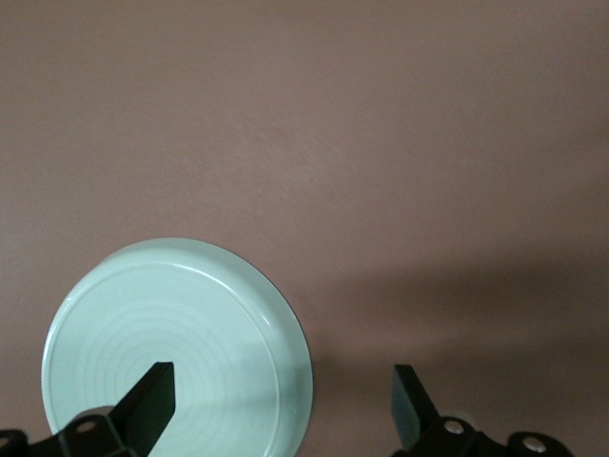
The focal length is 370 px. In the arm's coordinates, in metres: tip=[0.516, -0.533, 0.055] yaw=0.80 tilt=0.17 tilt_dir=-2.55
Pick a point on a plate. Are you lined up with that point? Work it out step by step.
Plate: pixel (183, 302)
Going straight down, the gripper lands at: (307, 328)
Offset right in the image ≈ -0.071 m
Offset up in the image ≈ 0.019 m
Image right, in the arm's axes = (cos(yaw), sin(yaw)) = (cos(0.80), sin(0.80)) = (0.697, 0.717)
Image up, in the arm's axes = (-sin(yaw), cos(yaw)) = (-0.717, 0.697)
Move = offset right × image right + offset up × image up = -0.071 × (0.697, 0.717) + 0.019 × (-0.717, 0.697) = (-0.063, -0.038) m
New position = tip + move = (0.516, -0.533) + (-0.063, -0.038) = (0.453, -0.571) m
Length of the move = √((-0.063)² + (-0.038)²) = 0.074 m
Lined up (within 0.02 m)? 0.074 ≥ 0.02, so no
